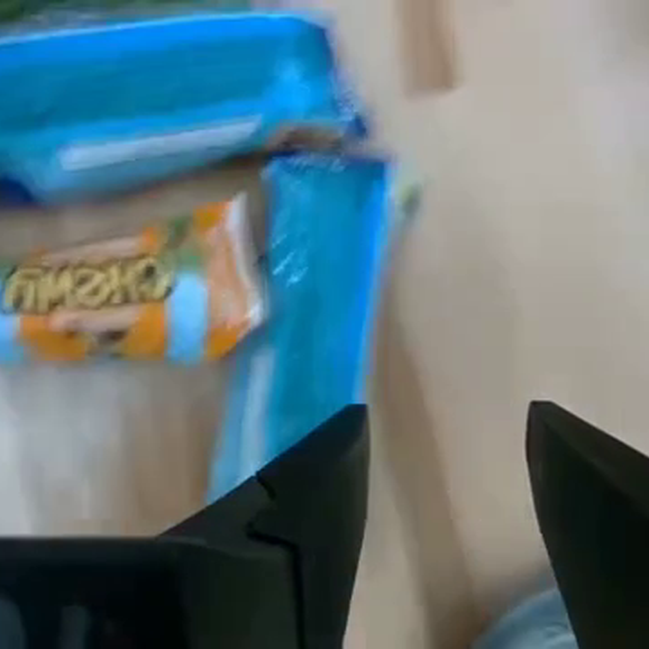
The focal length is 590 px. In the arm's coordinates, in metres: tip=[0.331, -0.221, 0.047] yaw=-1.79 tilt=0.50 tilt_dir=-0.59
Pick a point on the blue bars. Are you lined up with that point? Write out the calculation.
Blue bars: at (89, 109)
Spot straight below the gripper: (396, 420)
Error right in the picture ≈ -0.077 m
Error up in the picture ≈ 0.072 m
Picture right, in the arm's axes = (cos(yaw), sin(yaw)) = (cos(-1.79), sin(-1.79)) = (-0.217, -0.976)
Picture up, in the arm's axes = (-sin(yaw), cos(yaw)) = (0.976, -0.217)
Move = error right × picture right + error up × picture up = -0.077 × (-0.217, -0.976) + 0.072 × (0.976, -0.217) = (0.087, 0.060) m
Target = tip + move = (0.331, -0.221) + (0.087, 0.060) = (0.418, -0.161) m
Length of the move = √(0.087² + 0.060²) = 0.106 m
Lined up (within 0.02 m)? 0.106 ≥ 0.02, so no
